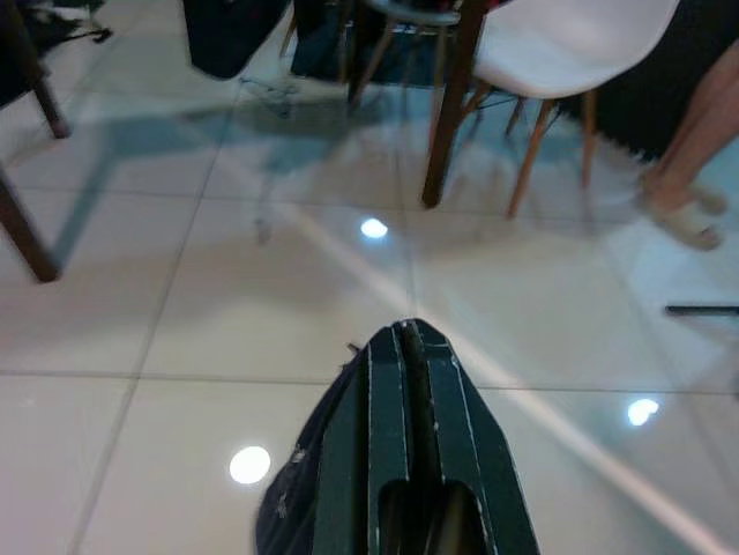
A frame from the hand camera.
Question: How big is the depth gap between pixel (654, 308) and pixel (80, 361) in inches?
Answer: 8.5

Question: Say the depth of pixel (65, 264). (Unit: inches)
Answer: 42.2

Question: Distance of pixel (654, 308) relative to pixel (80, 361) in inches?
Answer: 50.0

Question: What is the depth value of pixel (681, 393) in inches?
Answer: 38.6

